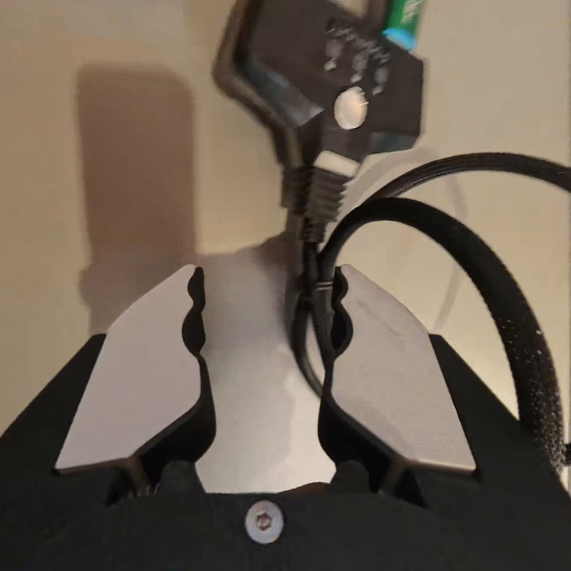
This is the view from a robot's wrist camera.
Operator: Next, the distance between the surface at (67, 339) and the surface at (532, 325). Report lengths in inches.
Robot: The real-world distance between the surface at (67, 339) and the surface at (532, 325) is approximately 6.9 inches.
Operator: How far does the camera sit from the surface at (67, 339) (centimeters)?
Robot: In camera coordinates, the surface at (67, 339) has a depth of 15.2 centimeters.
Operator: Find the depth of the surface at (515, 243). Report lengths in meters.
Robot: The depth of the surface at (515, 243) is 0.214 meters.
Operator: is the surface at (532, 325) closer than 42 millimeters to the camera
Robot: no
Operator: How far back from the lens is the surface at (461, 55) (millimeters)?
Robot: The surface at (461, 55) sits 183 millimeters from the camera.
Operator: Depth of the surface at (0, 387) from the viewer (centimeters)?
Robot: Looking through the camera, the surface at (0, 387) is about 14.8 centimeters away.
